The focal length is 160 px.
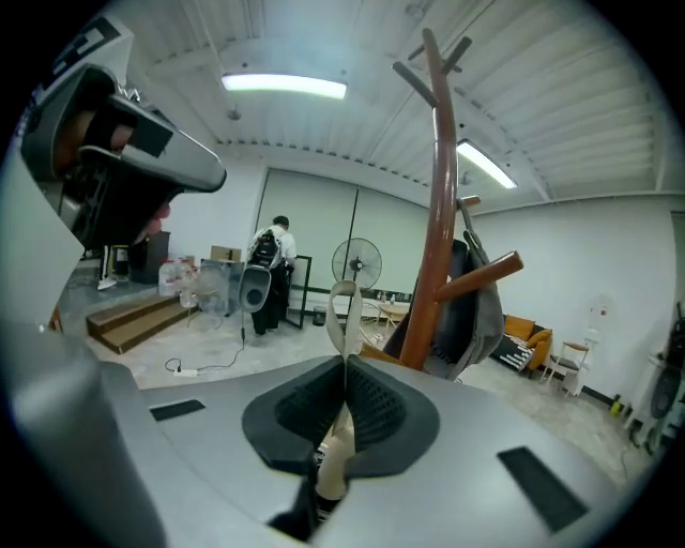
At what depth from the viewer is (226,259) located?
9.881 feet

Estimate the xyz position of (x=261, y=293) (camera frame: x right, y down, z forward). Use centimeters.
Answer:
(-108.0, 24.3, 198.6)

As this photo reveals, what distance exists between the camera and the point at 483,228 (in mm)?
3645

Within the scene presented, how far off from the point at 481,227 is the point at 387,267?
298.3 centimetres

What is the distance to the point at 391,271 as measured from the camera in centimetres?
445.7

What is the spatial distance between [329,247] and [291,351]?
254.4 cm

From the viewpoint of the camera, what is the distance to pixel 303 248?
3837mm

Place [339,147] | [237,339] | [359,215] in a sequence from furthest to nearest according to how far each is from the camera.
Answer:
[359,215] > [339,147] > [237,339]

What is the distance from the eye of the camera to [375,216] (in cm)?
405.2

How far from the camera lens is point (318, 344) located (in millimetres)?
2638

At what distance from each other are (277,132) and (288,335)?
395.5 cm

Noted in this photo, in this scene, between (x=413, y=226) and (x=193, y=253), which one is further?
(x=413, y=226)

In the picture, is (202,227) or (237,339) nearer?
(237,339)

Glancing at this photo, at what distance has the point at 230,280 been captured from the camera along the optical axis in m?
2.724

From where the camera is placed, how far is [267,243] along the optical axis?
2091 millimetres

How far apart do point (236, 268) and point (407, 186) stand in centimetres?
440.5

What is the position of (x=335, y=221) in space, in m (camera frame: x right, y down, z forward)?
(-0.215, -1.331, 3.869)

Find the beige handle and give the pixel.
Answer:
[329,463]

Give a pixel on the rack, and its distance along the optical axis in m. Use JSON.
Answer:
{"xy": [436, 226], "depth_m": 0.200}
